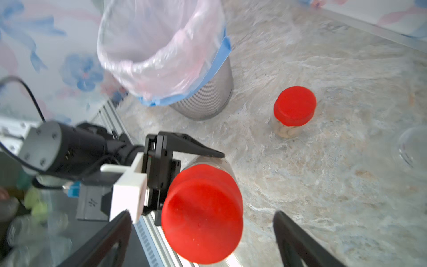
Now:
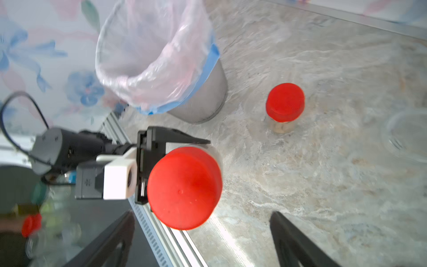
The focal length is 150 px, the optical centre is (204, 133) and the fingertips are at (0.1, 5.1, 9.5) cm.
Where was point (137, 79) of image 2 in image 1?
[143, 65]
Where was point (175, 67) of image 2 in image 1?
[185, 57]
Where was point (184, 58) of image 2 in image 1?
[195, 48]
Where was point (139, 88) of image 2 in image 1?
[145, 75]
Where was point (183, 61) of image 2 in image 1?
[194, 51]
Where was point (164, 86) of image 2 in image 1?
[171, 77]
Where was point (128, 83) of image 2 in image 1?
[133, 68]
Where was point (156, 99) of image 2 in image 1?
[160, 89]
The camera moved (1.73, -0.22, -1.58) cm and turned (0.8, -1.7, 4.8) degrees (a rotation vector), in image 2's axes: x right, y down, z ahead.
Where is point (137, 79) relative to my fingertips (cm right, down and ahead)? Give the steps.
Same point in image 1: (143, 65)
Lens distortion: small
Without the rotation = (143, 65) rotated by (-0.8, 1.7, -4.8) degrees = (143, 73)
Disparity in x = 143 - 137 = 6 px, too small to triangulate
Estimated depth: about 25.1 cm
Right of the camera: about -11.1 cm
Down from the camera: about -8.5 cm
From the fingertips = (right, down, depth) - fingertips = (-11.1, -8.5, 25.1) - (0.1, 5.1, 9.5) = (-11.2, -13.6, 15.6) cm
Is that point where the fingertips would close? no
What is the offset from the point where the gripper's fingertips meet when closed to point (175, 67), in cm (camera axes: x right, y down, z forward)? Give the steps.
Same point in image 1: (185, 57)
Lens distortion: small
Without the rotation = (185, 57) rotated by (-0.8, 1.7, -4.8) degrees = (183, 62)
Disparity in x = 183 - 175 = 8 px, too small to triangulate
Estimated depth: about 25.1 cm
Right of the camera: about -4.8 cm
Down from the camera: about -10.3 cm
From the fingertips = (right, down, depth) - fingertips = (-4.8, -10.3, 25.1) - (0.1, 5.1, 9.5) = (-4.9, -15.4, 15.6) cm
Is that point where the fingertips would close? no
